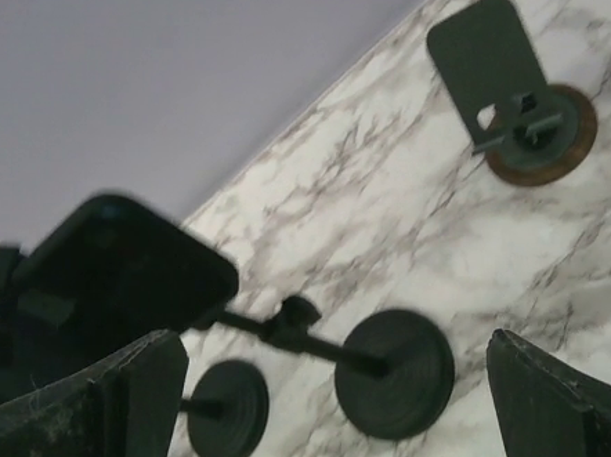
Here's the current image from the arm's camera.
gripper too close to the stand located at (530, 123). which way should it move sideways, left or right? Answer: Left
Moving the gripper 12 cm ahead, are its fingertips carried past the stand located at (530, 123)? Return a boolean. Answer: False
